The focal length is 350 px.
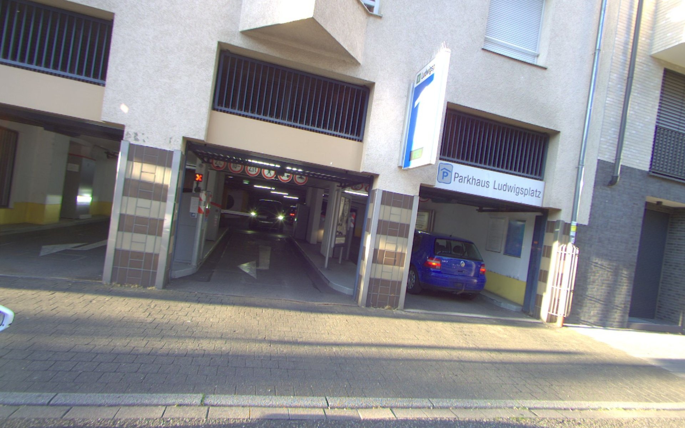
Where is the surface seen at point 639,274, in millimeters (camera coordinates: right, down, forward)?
(7207, 1191, 8589)

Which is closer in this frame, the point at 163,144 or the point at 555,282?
the point at 163,144

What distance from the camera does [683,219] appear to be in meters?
8.48

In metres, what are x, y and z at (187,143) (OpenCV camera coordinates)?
(-2.50, -1.23, 5.64)

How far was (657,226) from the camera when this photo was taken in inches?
340

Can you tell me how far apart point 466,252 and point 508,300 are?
1757mm

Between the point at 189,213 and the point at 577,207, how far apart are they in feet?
25.2

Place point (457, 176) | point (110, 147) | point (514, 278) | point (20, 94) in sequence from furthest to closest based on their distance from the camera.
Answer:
point (110, 147) → point (514, 278) → point (457, 176) → point (20, 94)

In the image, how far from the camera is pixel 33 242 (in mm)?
7351

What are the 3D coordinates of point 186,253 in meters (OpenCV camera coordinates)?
(-3.11, 0.57, 6.96)

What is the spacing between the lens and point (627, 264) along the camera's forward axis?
302 inches

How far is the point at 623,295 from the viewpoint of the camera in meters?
7.65

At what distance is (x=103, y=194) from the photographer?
43.1 ft

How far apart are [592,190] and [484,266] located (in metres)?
2.64

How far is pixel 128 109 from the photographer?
16.8ft

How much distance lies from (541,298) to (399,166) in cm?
420

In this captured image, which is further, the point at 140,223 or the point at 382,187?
the point at 382,187

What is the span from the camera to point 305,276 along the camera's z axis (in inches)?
327

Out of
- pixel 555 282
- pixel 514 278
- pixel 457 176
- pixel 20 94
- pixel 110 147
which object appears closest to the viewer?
pixel 20 94

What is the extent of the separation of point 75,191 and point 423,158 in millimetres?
10944

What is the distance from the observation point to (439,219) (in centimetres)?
1229

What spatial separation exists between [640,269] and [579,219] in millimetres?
2985

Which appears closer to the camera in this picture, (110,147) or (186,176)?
(186,176)
